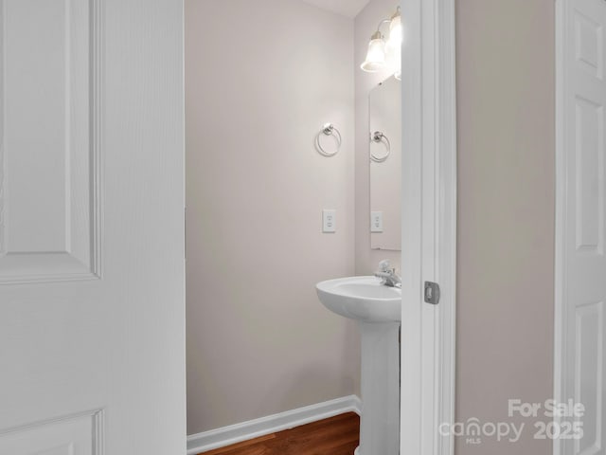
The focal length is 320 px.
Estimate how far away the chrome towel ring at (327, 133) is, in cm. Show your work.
Endpoints: (327, 122), (327, 157)
Real span ≈ 21.5 cm
Apparent span = 157 - 122 = 35 px
Depth = focal length * real span / apparent span = 320 * 21.5 / 35 = 196.6 cm
